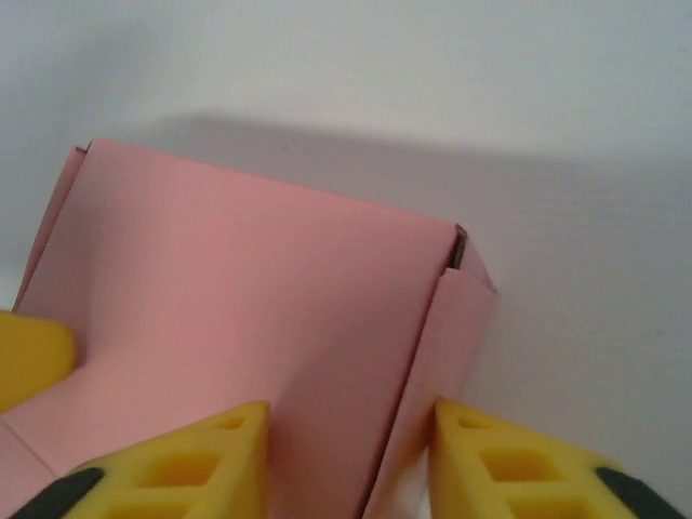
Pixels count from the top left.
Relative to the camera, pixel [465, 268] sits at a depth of 84 mm.
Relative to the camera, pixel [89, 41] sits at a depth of 260 mm.
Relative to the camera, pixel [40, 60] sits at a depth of 290 mm.
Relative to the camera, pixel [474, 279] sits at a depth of 89 mm.
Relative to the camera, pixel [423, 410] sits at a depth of 84 mm.
